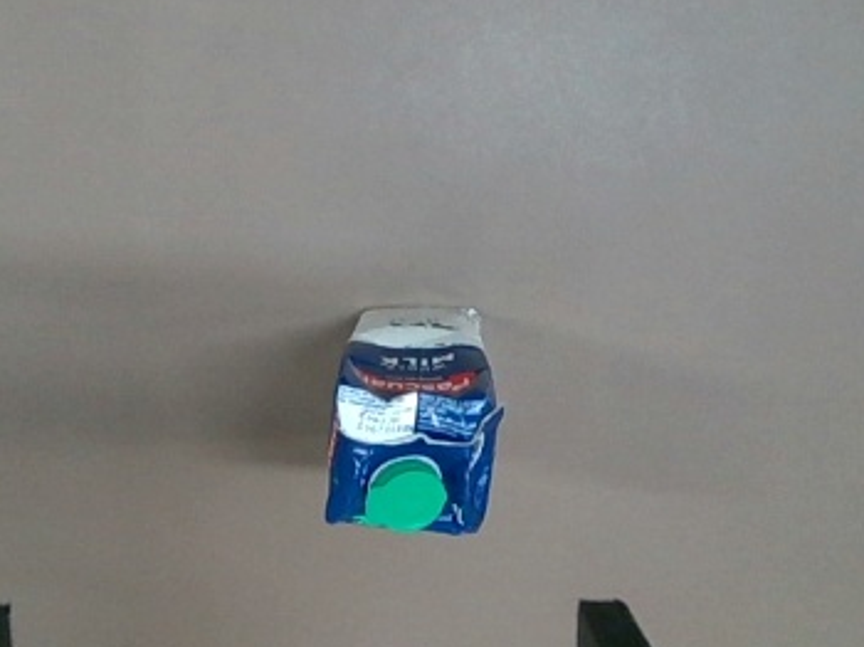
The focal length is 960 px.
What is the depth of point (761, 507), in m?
0.600
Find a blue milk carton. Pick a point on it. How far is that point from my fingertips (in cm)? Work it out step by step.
Where the fingertips would meet: at (296, 618), depth ≈ 16.4 cm
Blue milk carton: at (415, 425), depth ≈ 39.5 cm
Ahead = object depth - fingertip depth = 39.5 - 16.4 = 23.1 cm
Right of the fingertips ≈ 3.4 cm
Down from the fingertips ≈ 0.4 cm
Distance = √(ahead² + right² + down²) = √(23.1² + 3.4² + 0.4²) = 23.4 cm
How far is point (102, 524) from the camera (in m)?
0.617
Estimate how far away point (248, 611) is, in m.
0.621
